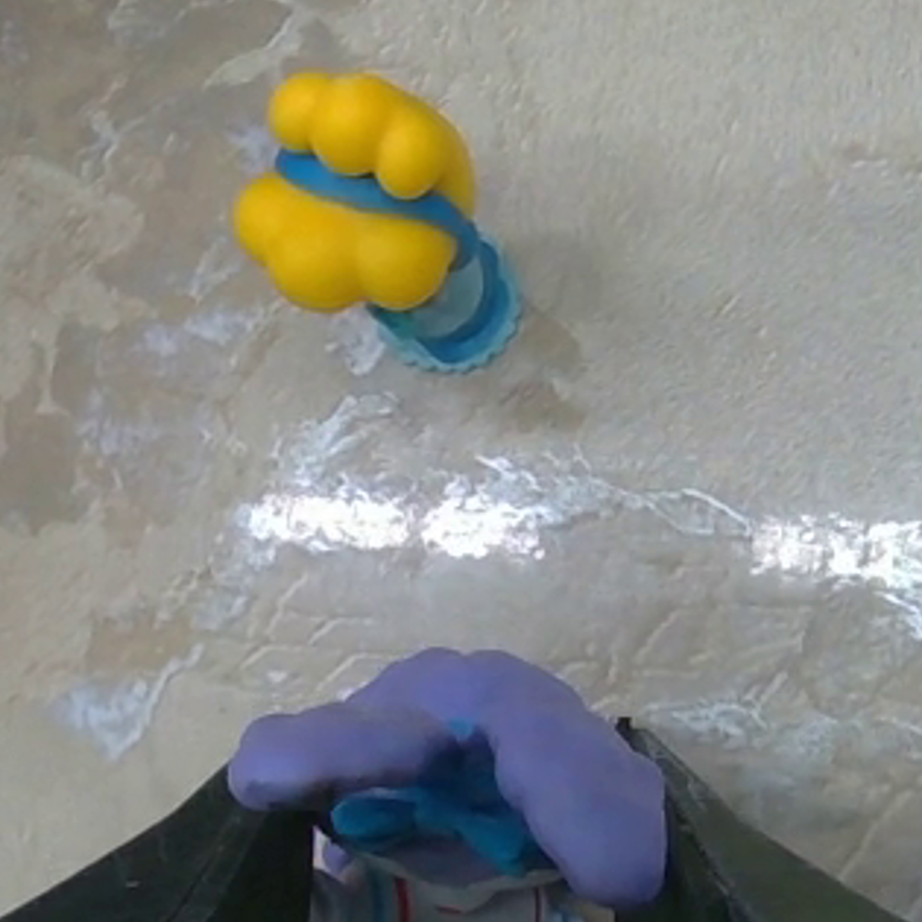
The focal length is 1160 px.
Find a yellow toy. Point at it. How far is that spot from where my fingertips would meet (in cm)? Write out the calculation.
Where the fingertips would meet: pixel (463, 757), depth ≈ 14.9 cm
Yellow toy: pixel (355, 220), depth ≈ 14.4 cm
Ahead = object depth - fingertip depth = 14.4 - 14.9 = -0.5 cm
Right of the fingertips ≈ -1.4 cm
Down from the fingertips ≈ -6.8 cm
Distance = √(ahead² + right² + down²) = √((-0.5)² + (-1.4)² + (-6.8)²) = 7.0 cm
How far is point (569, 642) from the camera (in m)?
0.177
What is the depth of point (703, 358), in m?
0.175
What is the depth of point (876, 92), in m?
0.171
